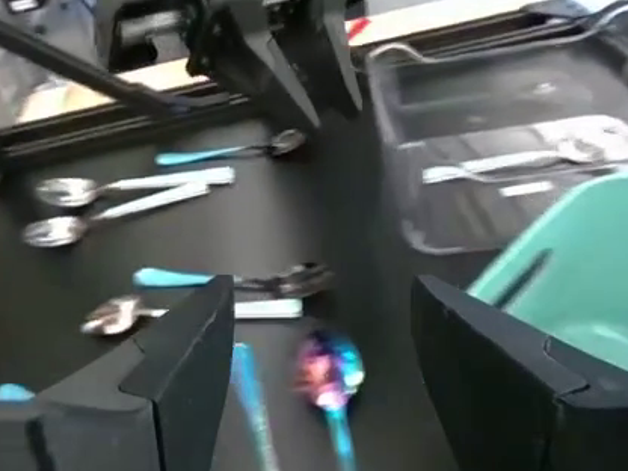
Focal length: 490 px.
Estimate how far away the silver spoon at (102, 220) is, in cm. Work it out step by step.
Actual size ~ 18.0 cm
Edge pixels: (24, 240), (201, 195)
Size in the image = sqrt((201 - 24)**2 + (240 - 195)**2) = 183 px
Distance from the camera = focal length * actual size / size in the image = 490 * 18.0 / 183 = 48.2 cm
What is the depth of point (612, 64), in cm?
52.5
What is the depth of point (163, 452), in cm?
6.1
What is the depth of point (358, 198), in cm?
45.5
